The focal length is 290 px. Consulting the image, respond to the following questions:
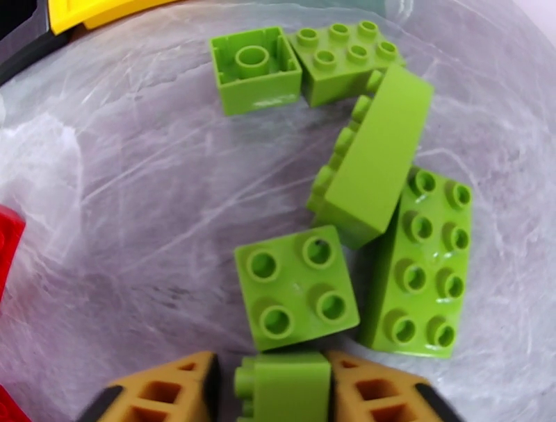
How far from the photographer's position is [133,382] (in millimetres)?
63

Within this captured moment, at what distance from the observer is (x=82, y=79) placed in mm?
132

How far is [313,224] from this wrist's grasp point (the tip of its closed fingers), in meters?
0.049

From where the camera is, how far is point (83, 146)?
0.389 ft

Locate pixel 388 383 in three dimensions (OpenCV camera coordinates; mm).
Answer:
(32, 45, 64)

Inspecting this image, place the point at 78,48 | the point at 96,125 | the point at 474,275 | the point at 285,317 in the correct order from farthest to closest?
1. the point at 78,48
2. the point at 96,125
3. the point at 474,275
4. the point at 285,317

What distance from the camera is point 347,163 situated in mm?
79

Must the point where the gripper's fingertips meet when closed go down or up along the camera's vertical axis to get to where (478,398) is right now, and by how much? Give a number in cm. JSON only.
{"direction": "down", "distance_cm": 3.5}

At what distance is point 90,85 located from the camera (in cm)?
13.0

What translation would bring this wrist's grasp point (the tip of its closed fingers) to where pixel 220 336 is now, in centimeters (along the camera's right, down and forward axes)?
(-2.0, -0.6, 0.6)

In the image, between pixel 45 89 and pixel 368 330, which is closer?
pixel 368 330

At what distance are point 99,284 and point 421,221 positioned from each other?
0.123 metres

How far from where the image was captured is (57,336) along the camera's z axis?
95 millimetres

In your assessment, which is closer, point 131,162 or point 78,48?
point 131,162

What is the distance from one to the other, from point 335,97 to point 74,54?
17.8cm

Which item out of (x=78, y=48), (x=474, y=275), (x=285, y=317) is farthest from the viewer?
(x=78, y=48)

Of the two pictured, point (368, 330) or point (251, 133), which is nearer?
point (368, 330)

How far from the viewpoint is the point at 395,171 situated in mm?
78

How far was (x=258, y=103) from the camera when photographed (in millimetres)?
112

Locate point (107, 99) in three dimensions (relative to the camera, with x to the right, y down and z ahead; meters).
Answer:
(-0.085, -0.062, 0.126)

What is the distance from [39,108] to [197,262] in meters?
0.150

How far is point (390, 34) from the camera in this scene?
0.136 m

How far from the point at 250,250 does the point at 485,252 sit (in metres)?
0.104

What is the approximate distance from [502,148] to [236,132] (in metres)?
0.142

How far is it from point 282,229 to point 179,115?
0.068 metres

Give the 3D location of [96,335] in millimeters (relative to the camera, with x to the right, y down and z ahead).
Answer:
(-71, 48, 96)

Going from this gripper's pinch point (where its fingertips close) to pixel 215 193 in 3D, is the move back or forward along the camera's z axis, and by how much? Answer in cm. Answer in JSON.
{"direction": "forward", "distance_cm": 2.0}
